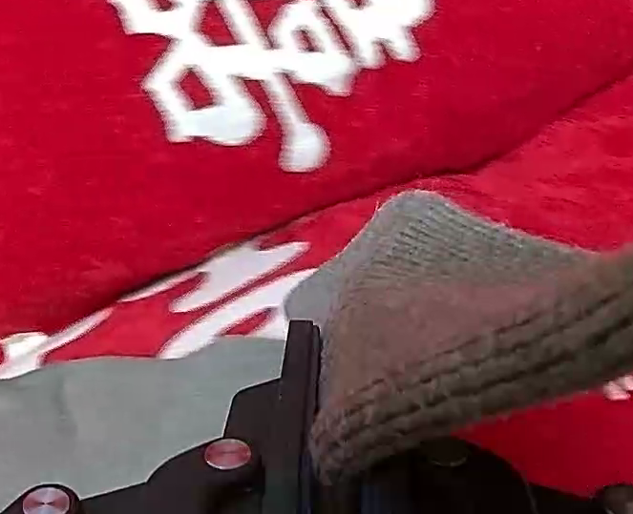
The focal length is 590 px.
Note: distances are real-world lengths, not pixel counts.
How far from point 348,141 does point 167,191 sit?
121mm

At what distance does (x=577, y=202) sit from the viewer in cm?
35.0

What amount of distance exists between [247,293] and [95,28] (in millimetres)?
200

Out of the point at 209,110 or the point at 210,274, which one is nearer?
the point at 209,110

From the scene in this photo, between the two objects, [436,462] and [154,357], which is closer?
[436,462]

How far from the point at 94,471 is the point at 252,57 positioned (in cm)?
26.5

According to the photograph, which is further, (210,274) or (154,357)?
(210,274)

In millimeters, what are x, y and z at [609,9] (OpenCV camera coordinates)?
(210, -172, 354)

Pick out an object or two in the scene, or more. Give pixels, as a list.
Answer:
- grey sleeve (497, 332)

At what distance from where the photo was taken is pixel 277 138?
0.364 m

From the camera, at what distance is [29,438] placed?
35.0 cm

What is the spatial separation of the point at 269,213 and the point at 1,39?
21.8 cm

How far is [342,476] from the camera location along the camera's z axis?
0.077 m

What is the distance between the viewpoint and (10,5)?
12.50 inches

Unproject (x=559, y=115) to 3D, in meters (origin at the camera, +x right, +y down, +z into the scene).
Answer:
(0.181, -0.102, 0.404)

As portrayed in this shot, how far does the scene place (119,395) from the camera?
34.8cm

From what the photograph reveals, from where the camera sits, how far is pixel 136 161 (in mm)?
354

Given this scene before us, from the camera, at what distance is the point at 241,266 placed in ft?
1.387
